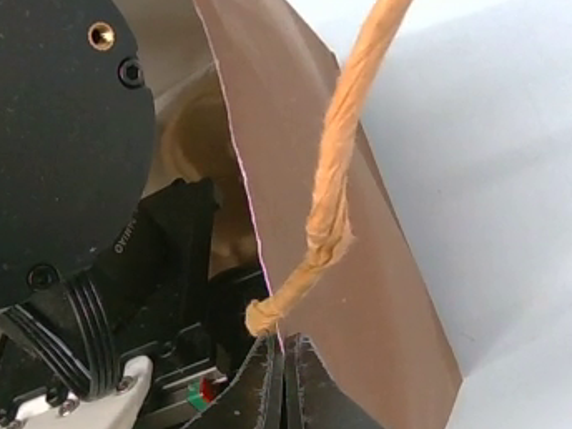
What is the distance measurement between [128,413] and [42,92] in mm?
90

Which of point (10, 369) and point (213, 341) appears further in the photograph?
point (10, 369)

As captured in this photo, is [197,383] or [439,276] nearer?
[197,383]

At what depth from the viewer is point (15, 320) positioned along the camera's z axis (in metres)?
0.180

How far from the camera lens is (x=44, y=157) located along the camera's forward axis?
14.4 cm

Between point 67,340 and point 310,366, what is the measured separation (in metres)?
0.094

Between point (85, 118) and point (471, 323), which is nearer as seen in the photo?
point (85, 118)

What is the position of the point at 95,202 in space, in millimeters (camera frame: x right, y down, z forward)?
(-44, -3, 152)

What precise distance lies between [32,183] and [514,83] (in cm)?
32.7

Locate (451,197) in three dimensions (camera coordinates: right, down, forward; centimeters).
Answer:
(9.9, -1.1, 39.5)

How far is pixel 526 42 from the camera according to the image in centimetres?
40.1

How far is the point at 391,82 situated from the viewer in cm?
41.6

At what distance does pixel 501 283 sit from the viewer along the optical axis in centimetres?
37.9

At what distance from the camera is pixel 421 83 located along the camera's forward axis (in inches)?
16.19

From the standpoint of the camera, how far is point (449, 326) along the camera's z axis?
1.250 feet

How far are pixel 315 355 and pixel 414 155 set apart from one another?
0.294 meters

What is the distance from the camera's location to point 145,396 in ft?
0.604

